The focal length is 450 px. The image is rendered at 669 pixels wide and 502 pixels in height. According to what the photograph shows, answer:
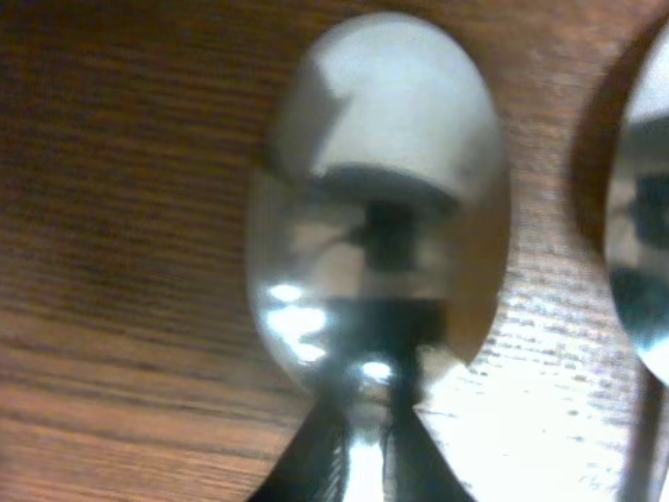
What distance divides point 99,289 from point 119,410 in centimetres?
3.0

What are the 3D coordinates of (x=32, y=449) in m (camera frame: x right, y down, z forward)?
(-0.072, 0.048, 0.112)

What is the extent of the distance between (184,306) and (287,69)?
52mm

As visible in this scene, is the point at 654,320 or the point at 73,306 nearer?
the point at 654,320

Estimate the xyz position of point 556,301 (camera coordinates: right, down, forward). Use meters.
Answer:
(0.043, 0.010, 0.086)

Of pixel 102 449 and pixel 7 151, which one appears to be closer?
pixel 7 151

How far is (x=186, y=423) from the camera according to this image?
0.344 feet

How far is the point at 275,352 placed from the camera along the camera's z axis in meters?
0.092

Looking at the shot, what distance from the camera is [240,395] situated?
101 mm

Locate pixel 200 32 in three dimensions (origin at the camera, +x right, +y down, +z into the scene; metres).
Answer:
(-0.023, -0.037, 0.078)

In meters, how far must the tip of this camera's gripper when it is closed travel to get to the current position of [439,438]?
0.020

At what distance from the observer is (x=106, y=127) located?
0.085m

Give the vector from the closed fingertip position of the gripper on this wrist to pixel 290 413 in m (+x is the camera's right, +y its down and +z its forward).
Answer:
(-0.015, 0.002, 0.006)

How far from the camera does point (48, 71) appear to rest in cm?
8.3

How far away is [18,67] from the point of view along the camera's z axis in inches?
3.29

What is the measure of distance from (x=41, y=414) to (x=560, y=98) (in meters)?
0.129

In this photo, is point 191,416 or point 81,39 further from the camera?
point 191,416

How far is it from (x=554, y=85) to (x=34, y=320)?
0.373 feet

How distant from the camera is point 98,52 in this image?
0.266 feet

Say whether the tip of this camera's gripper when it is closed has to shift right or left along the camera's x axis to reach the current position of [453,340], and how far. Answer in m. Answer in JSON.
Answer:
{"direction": "right", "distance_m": 0.018}

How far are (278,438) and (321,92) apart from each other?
0.075 meters

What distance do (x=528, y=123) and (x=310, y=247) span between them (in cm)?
4.4

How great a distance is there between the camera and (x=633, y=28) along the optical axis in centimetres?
7.1

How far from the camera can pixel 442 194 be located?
0.077m
